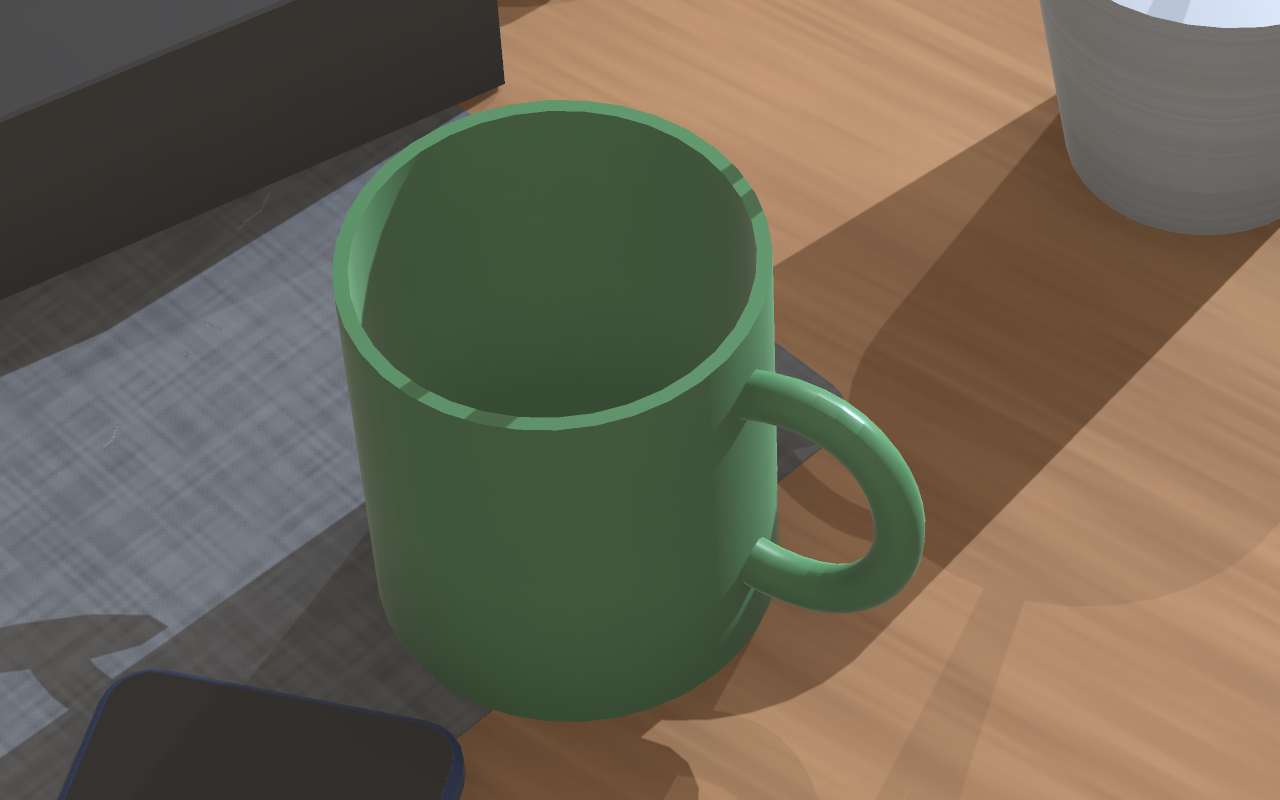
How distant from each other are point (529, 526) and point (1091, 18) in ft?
0.564

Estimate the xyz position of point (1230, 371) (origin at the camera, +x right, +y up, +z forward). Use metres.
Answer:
(0.127, 0.006, 0.856)

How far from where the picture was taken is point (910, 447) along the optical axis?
2.775 ft

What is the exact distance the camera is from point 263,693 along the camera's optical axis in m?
0.801

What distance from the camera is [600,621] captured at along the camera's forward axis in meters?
0.779

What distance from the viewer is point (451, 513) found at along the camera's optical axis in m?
0.760

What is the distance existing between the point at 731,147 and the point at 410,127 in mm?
74

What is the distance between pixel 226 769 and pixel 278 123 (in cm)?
16.6

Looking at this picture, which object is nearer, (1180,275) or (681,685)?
(681,685)

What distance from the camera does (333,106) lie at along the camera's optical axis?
2.930 ft

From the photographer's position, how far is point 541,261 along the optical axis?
0.817 meters

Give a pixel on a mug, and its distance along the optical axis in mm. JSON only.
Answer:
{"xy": [572, 320], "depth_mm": 832}

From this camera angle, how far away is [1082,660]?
80.9cm

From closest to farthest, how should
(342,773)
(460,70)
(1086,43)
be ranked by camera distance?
(342,773) < (1086,43) < (460,70)

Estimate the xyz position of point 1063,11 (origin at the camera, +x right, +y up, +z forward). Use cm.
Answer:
(8.9, 8.2, 84.0)

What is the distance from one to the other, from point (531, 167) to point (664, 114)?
0.394 ft

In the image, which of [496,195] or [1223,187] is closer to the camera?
[496,195]

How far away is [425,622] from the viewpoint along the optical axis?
798 mm
